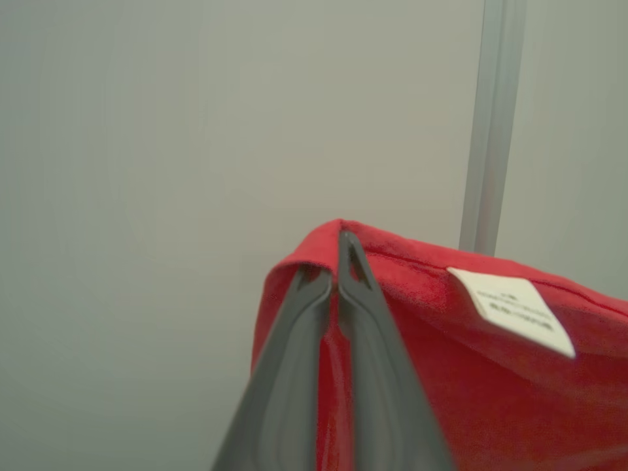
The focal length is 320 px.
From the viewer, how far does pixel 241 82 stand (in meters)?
0.296

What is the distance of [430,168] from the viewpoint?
0.360 metres

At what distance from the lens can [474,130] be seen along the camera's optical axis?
356 mm

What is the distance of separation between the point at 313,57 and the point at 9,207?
316mm

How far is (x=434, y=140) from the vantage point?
35.0cm

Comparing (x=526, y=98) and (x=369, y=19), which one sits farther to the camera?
(x=526, y=98)

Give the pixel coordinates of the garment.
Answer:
(559,393)

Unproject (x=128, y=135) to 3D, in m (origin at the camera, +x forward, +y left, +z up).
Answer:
(0.296, 0.173, 0.094)

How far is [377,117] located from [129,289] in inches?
12.57

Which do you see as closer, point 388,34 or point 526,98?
point 388,34

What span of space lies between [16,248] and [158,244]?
125 millimetres

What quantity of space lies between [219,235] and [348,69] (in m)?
0.213

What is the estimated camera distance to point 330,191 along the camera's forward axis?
0.343 metres

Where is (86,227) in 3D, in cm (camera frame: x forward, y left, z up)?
(30.6, 21.7, 0.7)

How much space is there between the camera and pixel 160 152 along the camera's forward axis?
0.301 meters

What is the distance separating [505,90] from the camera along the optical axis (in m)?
0.346

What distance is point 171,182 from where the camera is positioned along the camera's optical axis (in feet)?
1.015

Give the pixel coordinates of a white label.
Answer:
[517,308]
